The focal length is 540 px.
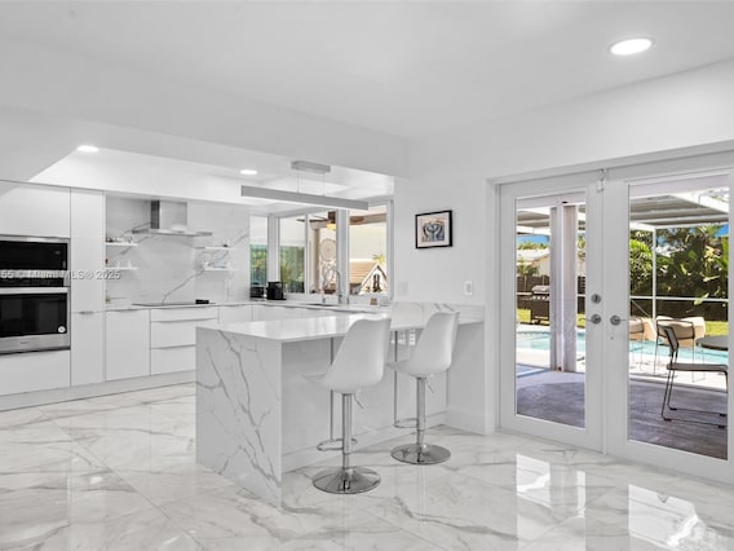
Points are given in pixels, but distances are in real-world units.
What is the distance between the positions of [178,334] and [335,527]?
3824mm

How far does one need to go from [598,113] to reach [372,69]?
1.50 metres

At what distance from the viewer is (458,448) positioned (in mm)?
3747

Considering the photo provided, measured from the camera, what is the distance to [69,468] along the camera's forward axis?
132 inches

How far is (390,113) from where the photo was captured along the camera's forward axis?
384cm

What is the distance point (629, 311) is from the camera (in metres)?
3.46

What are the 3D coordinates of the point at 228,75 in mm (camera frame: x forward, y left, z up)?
(3094, 795, 1143)

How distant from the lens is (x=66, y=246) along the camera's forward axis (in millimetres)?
5124

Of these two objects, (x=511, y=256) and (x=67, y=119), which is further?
(x=511, y=256)

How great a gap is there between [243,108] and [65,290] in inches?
113

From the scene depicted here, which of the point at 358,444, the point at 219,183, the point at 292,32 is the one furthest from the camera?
the point at 219,183

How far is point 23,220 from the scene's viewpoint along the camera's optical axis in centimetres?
488

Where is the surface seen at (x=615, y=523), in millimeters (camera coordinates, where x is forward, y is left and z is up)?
(2599, -1198, -1192)

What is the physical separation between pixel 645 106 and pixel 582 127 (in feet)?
1.28

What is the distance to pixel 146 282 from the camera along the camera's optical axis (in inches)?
244

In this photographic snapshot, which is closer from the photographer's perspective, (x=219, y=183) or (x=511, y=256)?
(x=511, y=256)

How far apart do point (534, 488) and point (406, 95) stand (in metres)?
2.48

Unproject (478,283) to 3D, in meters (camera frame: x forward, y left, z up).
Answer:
(4.08, -0.85, -0.06)

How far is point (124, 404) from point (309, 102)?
333cm

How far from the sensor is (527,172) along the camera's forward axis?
149 inches

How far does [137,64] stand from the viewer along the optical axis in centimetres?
294

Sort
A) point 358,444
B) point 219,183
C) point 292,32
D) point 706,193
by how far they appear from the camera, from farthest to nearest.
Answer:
point 219,183, point 358,444, point 706,193, point 292,32

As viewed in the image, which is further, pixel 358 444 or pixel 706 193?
pixel 358 444
